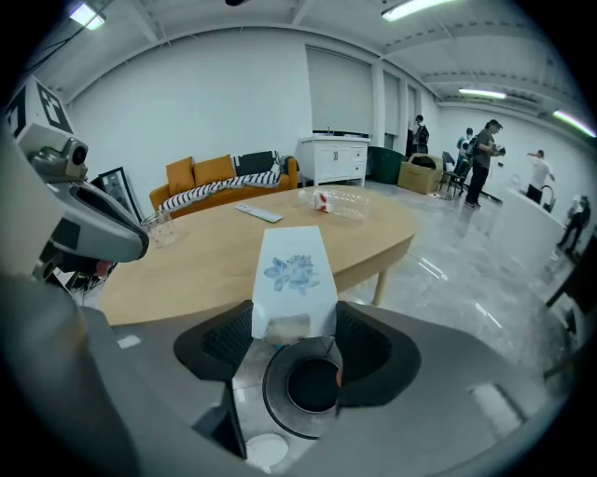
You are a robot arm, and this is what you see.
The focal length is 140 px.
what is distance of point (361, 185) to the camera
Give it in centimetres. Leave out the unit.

223.9

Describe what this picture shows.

A fisheye view of a gripper holding a white box with a blue floral print above a bin, beside a wooden table in a white room with an orange sofa and several people in the background.

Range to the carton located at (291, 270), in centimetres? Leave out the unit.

10.9

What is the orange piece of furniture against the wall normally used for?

It's a sofa, used for sitting or lounging.

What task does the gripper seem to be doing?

Dropping a box into a bin

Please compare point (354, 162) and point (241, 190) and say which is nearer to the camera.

point (241, 190)

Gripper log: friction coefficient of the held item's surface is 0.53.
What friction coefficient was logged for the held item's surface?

0.53

